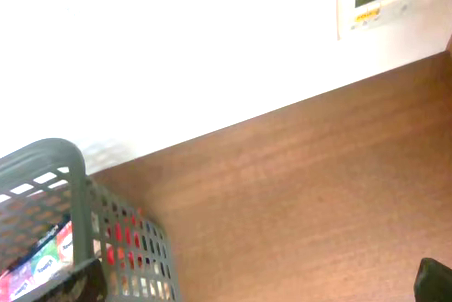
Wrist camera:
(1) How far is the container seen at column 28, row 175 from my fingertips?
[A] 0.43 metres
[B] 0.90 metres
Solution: A
